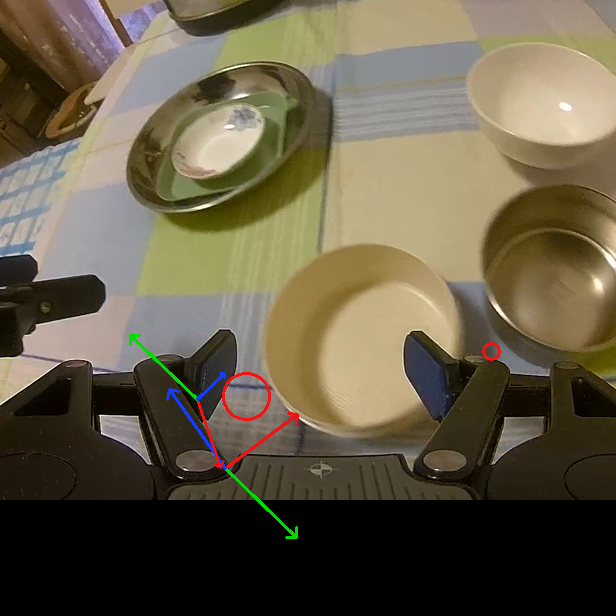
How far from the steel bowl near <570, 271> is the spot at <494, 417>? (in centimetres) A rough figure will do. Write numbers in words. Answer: Twenty-three centimetres
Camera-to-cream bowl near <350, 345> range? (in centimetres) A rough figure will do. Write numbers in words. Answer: Twenty-eight centimetres
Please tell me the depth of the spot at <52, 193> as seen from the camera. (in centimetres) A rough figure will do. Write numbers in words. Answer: One hundred three centimetres
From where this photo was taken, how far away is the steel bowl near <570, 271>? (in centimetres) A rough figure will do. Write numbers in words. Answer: Twenty-five centimetres
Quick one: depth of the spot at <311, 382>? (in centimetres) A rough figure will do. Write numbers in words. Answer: Twenty-seven centimetres
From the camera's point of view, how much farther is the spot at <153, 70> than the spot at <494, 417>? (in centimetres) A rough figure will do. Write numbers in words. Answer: Fifty-three centimetres
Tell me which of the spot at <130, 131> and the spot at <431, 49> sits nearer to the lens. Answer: The spot at <431, 49>
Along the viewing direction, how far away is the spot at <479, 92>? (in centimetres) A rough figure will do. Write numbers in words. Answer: Twenty-nine centimetres
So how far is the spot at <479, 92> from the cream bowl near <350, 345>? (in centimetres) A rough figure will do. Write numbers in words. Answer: Twenty-one centimetres
